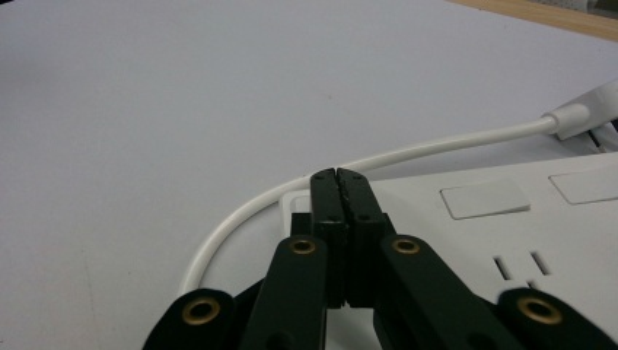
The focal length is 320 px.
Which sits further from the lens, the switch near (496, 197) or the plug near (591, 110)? Probably the plug.
